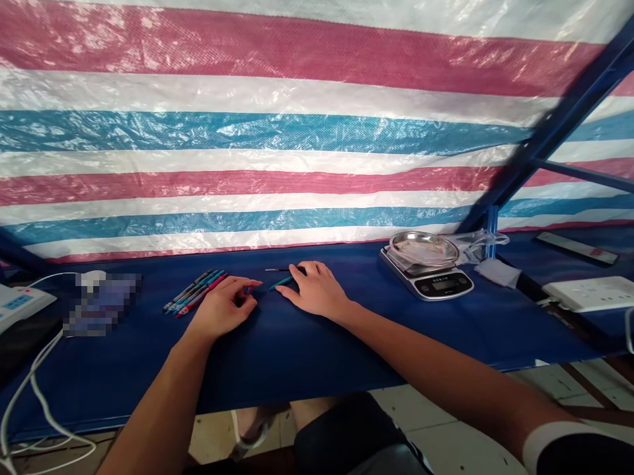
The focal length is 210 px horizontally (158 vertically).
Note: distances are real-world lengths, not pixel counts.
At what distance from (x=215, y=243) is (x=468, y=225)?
720mm

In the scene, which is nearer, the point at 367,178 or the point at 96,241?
the point at 367,178

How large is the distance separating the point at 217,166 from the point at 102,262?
0.487 m

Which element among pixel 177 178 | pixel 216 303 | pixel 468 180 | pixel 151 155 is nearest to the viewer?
pixel 216 303

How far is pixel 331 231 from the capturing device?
22.96 inches

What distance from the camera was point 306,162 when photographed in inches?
16.77

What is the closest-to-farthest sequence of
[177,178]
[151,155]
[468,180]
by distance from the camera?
[151,155] < [177,178] < [468,180]

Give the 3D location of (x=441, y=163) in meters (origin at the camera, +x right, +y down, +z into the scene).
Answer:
(0.277, -0.218, 0.466)

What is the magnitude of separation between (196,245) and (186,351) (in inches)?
13.84

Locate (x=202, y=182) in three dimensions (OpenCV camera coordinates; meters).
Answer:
(-0.254, -0.161, 0.451)

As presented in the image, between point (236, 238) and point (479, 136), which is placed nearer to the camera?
point (479, 136)

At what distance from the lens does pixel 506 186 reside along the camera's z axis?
0.483m

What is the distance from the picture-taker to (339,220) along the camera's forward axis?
56.3 cm

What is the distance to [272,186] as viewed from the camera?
18.96 inches

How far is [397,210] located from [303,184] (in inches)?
10.51

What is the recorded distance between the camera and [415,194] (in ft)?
1.708

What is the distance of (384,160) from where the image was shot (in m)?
0.417

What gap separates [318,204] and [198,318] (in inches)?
15.71

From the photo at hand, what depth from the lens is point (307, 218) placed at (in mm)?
547

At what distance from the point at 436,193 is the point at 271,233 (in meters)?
0.444

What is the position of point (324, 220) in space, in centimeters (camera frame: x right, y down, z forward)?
(1.9, -6.2, 55.8)

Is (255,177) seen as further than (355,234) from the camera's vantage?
No

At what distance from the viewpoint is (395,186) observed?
501 mm
